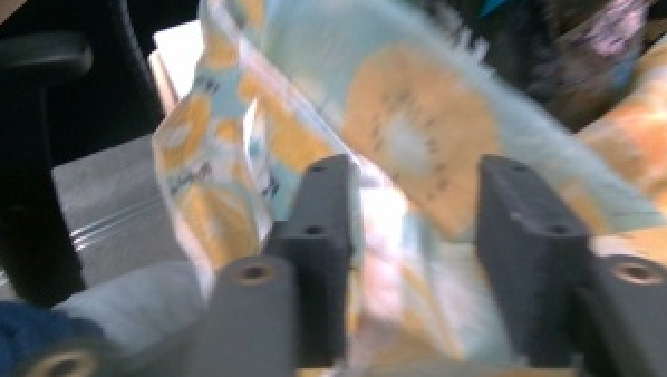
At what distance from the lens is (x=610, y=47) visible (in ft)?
0.400

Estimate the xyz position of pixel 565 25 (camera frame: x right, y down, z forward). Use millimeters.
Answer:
(52, -37, 104)

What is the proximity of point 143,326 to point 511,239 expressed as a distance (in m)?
0.329

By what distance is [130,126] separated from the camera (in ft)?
5.306

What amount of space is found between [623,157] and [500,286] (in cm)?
7.7

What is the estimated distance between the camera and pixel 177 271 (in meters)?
0.405

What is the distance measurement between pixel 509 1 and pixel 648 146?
0.071m

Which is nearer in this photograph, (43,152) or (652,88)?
(652,88)

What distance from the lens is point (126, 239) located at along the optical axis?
1.490 meters

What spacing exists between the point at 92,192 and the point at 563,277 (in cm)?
175.4

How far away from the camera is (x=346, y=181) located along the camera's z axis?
9.6 cm

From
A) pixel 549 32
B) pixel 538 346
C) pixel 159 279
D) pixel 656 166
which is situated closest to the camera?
pixel 538 346

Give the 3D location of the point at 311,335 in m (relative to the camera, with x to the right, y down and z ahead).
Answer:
(-0.003, 0.024, 0.080)

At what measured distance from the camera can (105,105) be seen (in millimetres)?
1529

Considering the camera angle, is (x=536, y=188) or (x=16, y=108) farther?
(x=16, y=108)

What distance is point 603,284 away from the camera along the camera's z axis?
6.0 centimetres

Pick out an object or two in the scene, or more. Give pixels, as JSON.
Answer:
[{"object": "bag", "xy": [424, 132]}]

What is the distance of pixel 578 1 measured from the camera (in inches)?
3.81
